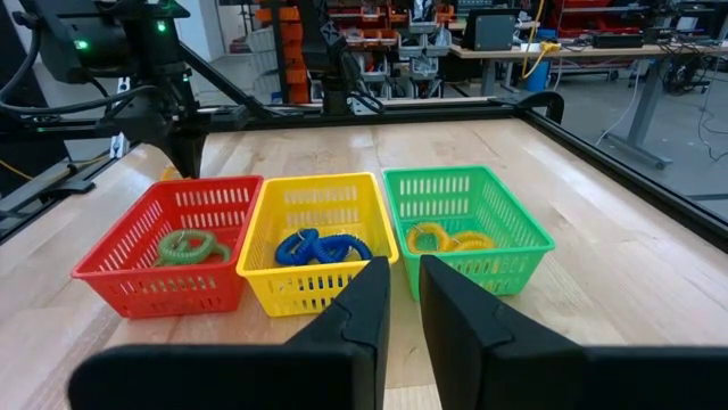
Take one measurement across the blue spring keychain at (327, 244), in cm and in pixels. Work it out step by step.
Physical size ≈ 7.6 cm
Opposite edges: (277, 249), (363, 242)
Size in pixels = sqrt((363 - 277)^2 + (249 - 242)^2) = 86 px
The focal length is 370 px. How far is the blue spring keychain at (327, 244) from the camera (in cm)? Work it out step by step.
Distance = focal length * physical size / size in pixels = 370 * 7.6 / 86 = 32.7 cm
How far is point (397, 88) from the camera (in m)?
2.222
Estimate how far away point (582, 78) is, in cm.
468.8
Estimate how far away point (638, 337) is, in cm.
25.5
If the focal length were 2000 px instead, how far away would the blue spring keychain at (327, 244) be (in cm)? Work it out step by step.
Distance = focal length * physical size / size in pixels = 2000 * 7.6 / 86 = 176.7 cm
